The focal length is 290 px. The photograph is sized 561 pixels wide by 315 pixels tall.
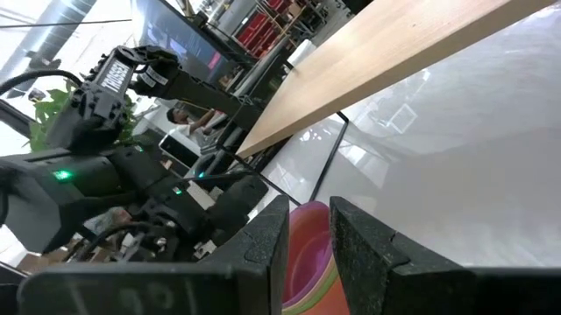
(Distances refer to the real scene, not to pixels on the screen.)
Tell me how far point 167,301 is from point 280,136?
28.1cm

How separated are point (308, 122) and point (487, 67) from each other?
23.0 centimetres

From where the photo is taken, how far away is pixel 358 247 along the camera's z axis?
0.254 feet

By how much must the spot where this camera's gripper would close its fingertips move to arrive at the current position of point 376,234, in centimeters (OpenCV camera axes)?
(1.2, 0.0, -3.5)

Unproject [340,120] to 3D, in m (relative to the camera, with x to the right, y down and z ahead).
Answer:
(0.101, -0.080, 0.566)

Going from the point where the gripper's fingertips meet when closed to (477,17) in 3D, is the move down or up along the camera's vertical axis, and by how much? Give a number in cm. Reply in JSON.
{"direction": "up", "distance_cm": 9.3}

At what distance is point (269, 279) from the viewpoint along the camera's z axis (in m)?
0.07

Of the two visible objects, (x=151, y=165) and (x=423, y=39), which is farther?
(x=151, y=165)

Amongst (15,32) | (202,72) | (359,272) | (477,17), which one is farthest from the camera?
(15,32)

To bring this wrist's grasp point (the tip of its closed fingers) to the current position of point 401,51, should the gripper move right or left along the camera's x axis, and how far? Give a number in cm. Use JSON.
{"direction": "right", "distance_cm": 6.6}

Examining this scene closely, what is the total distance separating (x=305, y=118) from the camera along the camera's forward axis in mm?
270

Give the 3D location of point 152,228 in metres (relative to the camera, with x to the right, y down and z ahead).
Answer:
(-0.119, 0.059, 0.251)

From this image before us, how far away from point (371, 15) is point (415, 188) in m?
0.20

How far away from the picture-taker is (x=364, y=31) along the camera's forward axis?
30.2cm

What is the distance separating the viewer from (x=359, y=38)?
29.7cm

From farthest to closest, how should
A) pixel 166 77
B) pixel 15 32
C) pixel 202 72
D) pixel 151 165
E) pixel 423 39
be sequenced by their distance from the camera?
pixel 15 32
pixel 202 72
pixel 166 77
pixel 151 165
pixel 423 39

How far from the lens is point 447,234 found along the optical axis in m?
0.24

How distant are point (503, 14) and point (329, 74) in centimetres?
17.2

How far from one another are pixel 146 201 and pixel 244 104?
0.48 metres

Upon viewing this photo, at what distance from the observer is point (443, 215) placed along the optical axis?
0.26 m

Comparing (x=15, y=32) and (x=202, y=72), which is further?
(x=15, y=32)

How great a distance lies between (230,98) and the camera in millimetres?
681

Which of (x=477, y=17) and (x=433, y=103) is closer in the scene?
(x=477, y=17)

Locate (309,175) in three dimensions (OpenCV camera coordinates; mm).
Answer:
(39, 25, 525)

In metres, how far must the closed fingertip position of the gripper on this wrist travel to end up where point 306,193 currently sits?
0.38

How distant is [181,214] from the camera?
27.4cm

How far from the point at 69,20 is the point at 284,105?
3809mm
